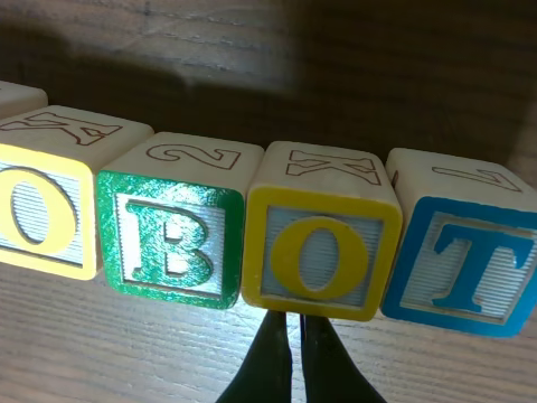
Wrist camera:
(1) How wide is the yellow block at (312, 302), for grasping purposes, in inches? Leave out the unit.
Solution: 1.1
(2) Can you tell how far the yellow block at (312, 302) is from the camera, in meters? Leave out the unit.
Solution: 0.077
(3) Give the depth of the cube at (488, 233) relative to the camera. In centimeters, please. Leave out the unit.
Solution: 6.8
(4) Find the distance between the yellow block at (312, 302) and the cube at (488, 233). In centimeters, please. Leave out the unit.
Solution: 3.7
